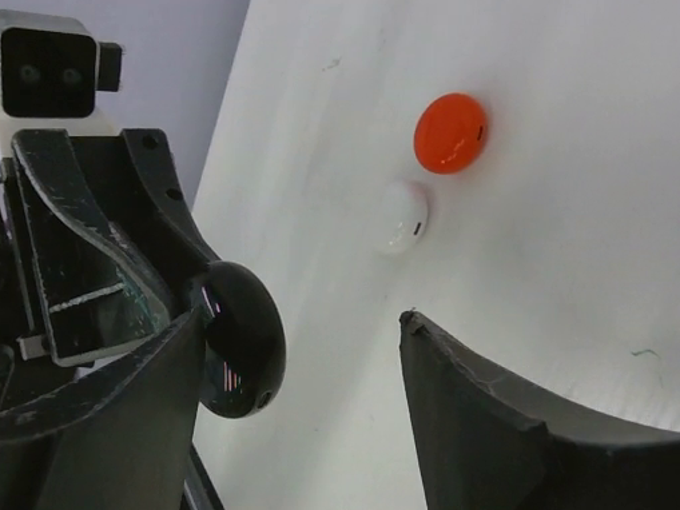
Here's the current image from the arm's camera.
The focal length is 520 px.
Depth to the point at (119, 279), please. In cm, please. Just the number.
18.3
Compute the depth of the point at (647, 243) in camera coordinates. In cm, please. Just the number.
22.9
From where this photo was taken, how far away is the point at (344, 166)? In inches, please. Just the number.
16.8
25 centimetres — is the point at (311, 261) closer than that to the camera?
Nope
